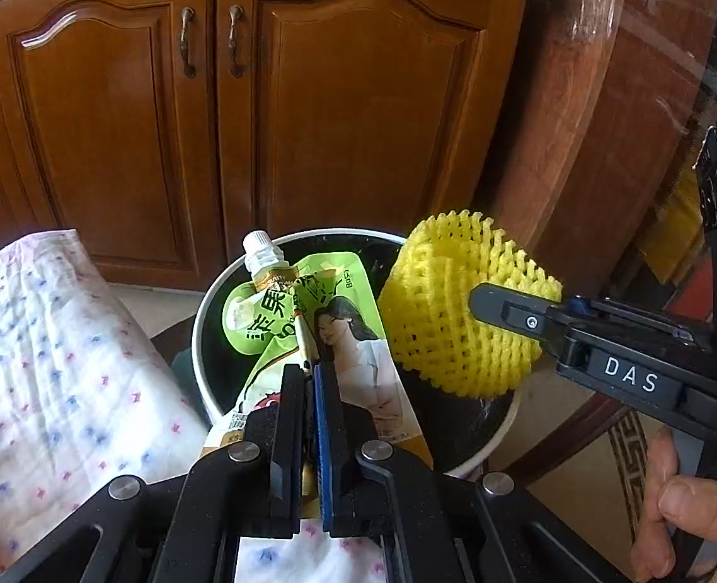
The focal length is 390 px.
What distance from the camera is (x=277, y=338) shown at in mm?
147

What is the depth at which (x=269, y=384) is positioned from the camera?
12.5 centimetres

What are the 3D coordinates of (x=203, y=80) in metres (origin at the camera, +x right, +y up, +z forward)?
(-0.216, 0.304, 0.477)

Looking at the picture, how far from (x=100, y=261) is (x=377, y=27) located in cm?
70.9

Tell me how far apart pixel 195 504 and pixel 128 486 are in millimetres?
15

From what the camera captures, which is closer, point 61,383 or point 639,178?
point 61,383

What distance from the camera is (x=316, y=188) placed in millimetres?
639

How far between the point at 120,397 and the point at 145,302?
0.658 m

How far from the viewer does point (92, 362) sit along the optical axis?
0.718 feet

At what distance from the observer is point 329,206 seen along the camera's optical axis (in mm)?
668

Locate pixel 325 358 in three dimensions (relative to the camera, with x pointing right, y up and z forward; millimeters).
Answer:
(-11, -23, 134)

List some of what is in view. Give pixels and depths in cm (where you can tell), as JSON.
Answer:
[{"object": "dotted white cloth", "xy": [19, 348], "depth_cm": 20.8}, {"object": "green drink pouch", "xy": [302, 311], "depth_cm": 14.9}, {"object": "white bin", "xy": [201, 348]}, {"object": "net", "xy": [454, 311]}]

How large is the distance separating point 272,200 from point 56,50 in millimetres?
461

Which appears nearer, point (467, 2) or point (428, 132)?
point (467, 2)

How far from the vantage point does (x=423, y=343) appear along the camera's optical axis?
190mm

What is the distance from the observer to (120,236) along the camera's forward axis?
0.673 m

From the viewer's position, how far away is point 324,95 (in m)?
0.522
